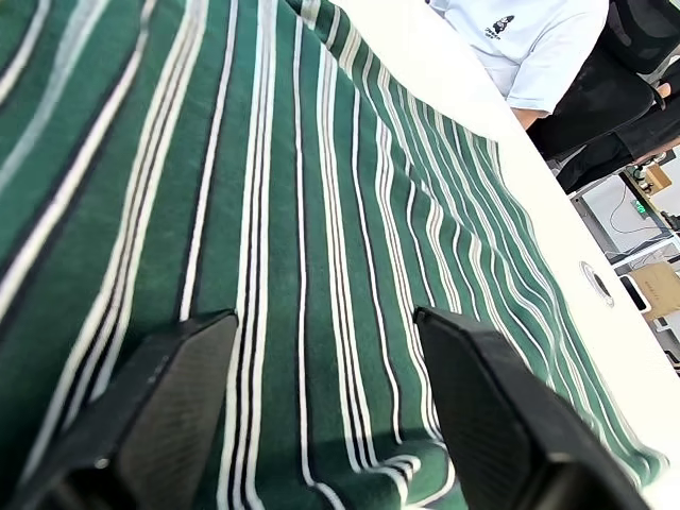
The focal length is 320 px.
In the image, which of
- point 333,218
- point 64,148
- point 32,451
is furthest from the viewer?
point 333,218

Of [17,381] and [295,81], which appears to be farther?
[295,81]

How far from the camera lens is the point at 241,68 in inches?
6.05

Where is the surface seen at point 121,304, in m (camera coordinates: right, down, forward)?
(-0.058, 0.007, 0.088)

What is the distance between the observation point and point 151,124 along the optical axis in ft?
0.37

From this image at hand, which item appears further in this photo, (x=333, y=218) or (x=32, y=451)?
(x=333, y=218)

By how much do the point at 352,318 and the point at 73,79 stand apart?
0.13 m

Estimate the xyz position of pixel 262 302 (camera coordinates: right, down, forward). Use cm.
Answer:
(-2.6, 0.8, 11.4)

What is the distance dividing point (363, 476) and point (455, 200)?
9.49 inches

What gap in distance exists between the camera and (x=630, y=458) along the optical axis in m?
0.25

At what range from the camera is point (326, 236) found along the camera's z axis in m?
0.15

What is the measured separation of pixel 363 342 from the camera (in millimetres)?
136

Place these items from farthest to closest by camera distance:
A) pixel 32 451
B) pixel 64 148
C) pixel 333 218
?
1. pixel 333 218
2. pixel 64 148
3. pixel 32 451

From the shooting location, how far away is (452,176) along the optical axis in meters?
0.30

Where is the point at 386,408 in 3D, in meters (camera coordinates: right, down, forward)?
(0.019, 0.051, 0.125)

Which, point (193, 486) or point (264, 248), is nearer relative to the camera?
point (193, 486)

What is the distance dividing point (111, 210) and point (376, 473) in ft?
0.37

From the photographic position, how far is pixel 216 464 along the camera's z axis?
8.6cm

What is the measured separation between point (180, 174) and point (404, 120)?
0.758 feet

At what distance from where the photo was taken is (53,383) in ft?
0.24

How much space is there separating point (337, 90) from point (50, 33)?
5.71 inches

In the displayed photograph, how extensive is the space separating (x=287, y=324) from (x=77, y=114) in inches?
3.65

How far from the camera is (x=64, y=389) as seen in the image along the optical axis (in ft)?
0.24
